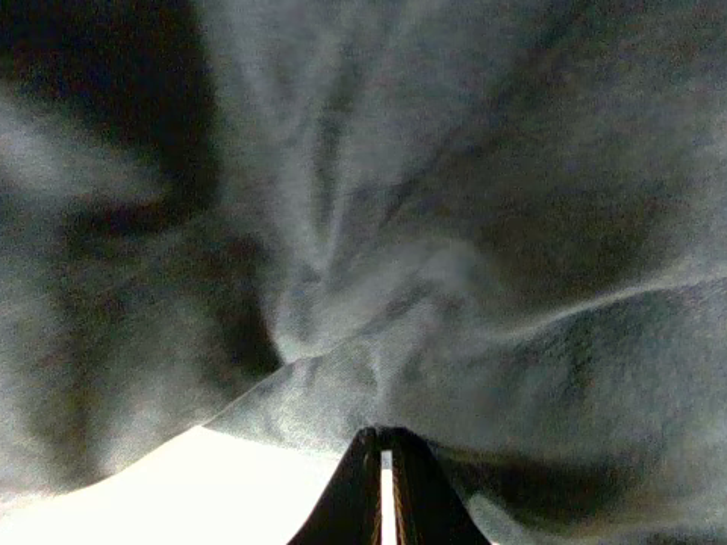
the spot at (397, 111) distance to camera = 9.4 cm
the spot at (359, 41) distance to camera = 9.0 cm
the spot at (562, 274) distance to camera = 9.4 cm
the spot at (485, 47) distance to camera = 8.1 cm
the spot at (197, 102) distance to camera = 11.5 cm
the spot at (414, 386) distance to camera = 11.7 cm
